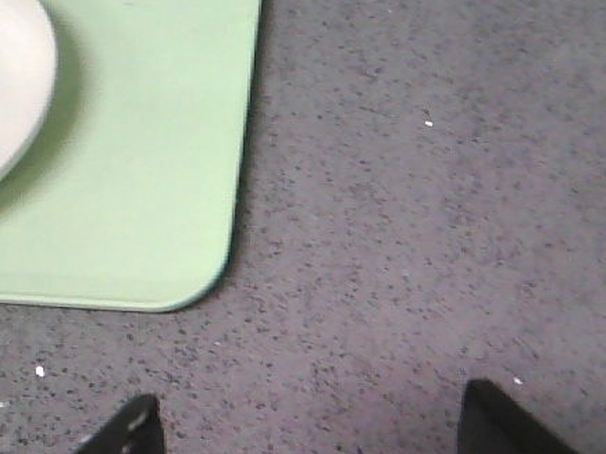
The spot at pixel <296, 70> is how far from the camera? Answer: Somewhere near 0.400 m.
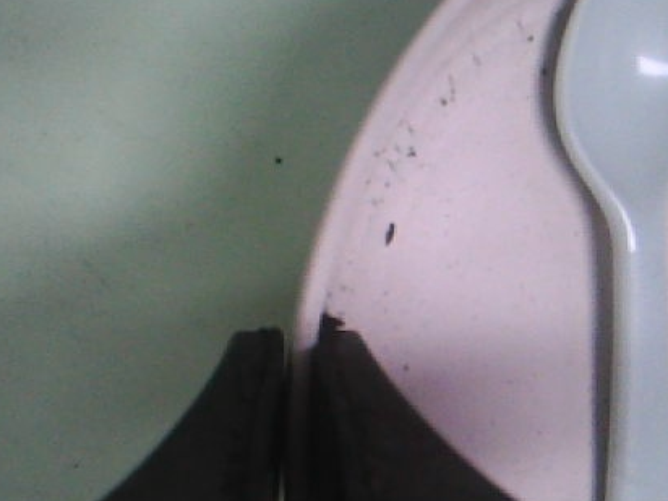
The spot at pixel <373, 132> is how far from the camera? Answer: Somewhere near 0.134 m.
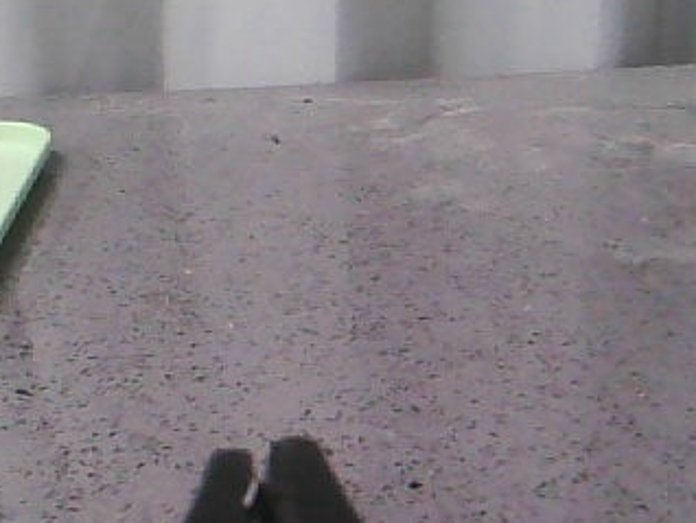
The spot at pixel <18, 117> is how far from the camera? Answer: Somewhere near 0.607 m.
